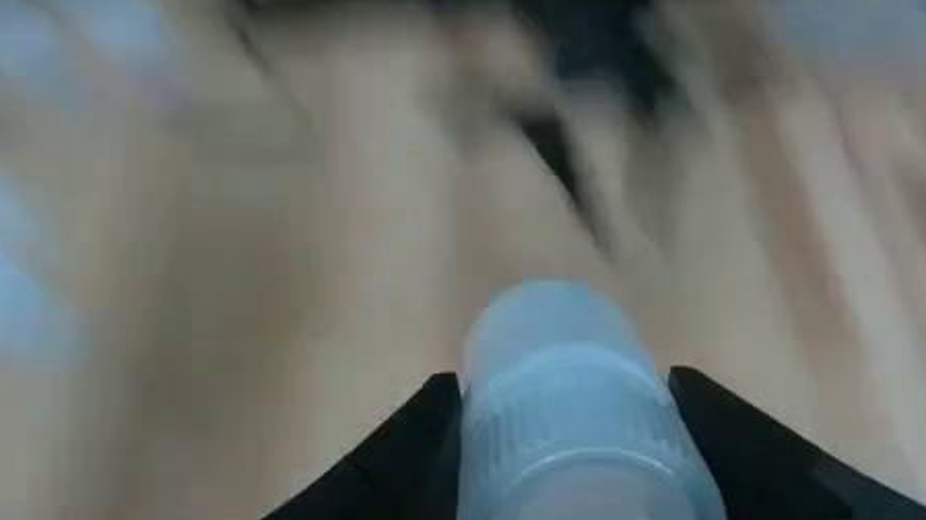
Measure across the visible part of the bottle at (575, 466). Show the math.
Physical size ≈ 2.9 cm
Endpoints: (460, 466), (706, 466)
Apparent size = 706 − 460 = 246 px
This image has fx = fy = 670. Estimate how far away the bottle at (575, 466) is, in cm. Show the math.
Distance from the camera = focal length × physical size ÷ apparent size = 670 × 2.9 ÷ 246 = 7.9 cm
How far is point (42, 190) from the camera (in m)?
0.540
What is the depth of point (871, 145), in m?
0.468
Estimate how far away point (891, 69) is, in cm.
50.2
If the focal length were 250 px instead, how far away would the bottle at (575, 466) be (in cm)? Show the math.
Distance from the camera = focal length × physical size ÷ apparent size = 250 × 2.9 ÷ 246 = 2.9 cm
